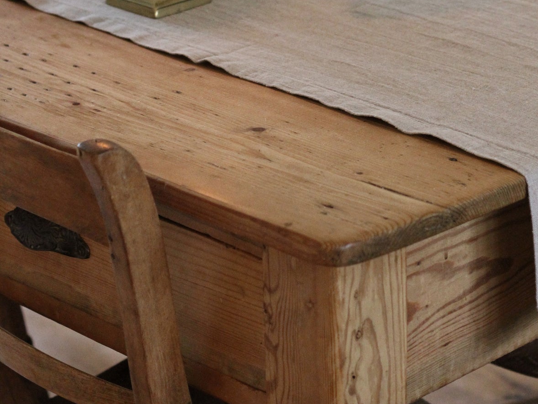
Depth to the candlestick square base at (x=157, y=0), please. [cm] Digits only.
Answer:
209
